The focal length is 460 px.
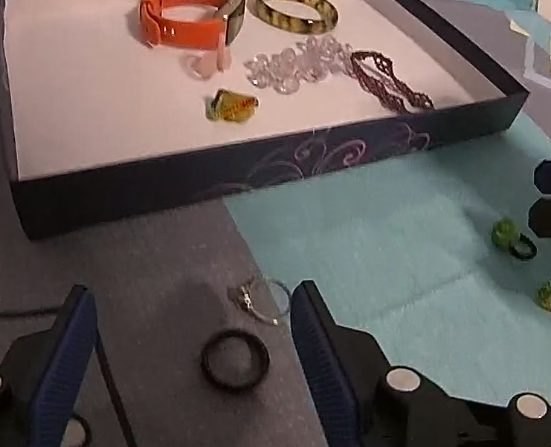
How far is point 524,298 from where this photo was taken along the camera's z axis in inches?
7.59

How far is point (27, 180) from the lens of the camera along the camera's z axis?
0.427ft

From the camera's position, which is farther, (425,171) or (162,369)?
(425,171)

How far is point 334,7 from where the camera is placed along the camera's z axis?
1.023ft

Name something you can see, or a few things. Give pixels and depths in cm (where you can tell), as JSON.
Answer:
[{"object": "silver ring", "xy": [262, 298]}, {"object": "amber charm", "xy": [230, 105], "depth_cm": 21.2}, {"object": "maroon bracelet", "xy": [391, 81]}, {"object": "yellow-black bangle", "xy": [297, 11]}, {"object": "black ring", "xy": [234, 361]}, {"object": "green-stone ring", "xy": [511, 236]}]

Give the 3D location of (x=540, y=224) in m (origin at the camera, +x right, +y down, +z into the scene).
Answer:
(0.124, 0.004, 0.187)

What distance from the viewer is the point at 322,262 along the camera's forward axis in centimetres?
18.1

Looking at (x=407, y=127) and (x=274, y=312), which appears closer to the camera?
(x=274, y=312)

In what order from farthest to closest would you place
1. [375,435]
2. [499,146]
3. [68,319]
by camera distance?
[499,146] → [68,319] → [375,435]

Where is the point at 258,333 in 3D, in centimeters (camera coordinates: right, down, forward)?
(-0.5, 3.8, 15.5)

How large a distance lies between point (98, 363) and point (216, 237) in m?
0.07

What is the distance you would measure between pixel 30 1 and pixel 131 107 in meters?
0.12

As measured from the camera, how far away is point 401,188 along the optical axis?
0.22m

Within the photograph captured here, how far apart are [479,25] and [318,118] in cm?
28.4

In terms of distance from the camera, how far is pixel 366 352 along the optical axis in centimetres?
9.3

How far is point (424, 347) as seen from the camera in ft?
0.55

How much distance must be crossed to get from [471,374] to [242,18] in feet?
0.79

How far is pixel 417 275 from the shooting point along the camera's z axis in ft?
0.61
